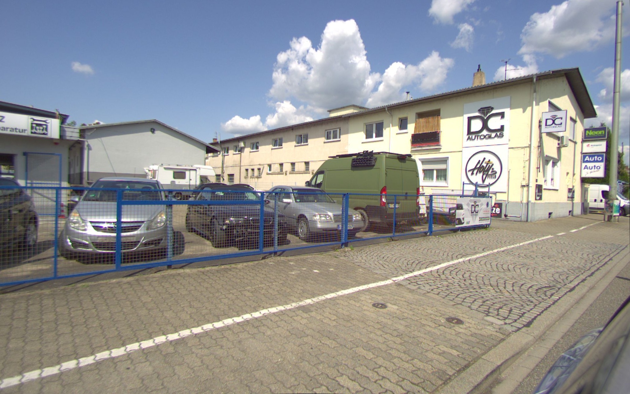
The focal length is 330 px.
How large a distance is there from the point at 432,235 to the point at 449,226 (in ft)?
10.7

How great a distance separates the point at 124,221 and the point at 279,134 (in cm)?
2943

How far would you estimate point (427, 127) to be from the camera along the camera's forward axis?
2108 cm

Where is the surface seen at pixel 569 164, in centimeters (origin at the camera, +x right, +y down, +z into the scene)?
(1644, -173, 2070)

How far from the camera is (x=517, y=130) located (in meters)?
17.4

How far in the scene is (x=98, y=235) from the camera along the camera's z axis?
5.25m

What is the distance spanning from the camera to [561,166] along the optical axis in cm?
1954

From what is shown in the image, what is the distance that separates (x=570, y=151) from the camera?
20.8 meters

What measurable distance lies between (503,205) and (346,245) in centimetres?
1379

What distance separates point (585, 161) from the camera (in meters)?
23.3

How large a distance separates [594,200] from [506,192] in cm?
1542

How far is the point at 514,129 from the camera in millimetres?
17484

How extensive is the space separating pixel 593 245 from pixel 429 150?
12.3 meters

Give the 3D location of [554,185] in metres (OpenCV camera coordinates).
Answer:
(13.91, -0.44, 18.63)

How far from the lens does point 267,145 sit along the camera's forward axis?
35991 millimetres

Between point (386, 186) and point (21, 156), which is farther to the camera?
point (21, 156)

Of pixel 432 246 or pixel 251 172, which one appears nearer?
pixel 432 246

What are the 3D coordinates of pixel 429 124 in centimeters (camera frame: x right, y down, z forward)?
(764, -427, 2095)

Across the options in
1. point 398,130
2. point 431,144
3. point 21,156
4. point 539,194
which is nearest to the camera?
point 21,156

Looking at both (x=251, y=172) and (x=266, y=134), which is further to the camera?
(x=251, y=172)

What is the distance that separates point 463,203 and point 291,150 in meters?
22.7

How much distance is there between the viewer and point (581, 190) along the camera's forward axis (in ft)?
76.2

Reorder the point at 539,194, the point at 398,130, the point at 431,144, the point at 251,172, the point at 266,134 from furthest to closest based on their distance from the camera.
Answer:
the point at 251,172, the point at 266,134, the point at 398,130, the point at 431,144, the point at 539,194
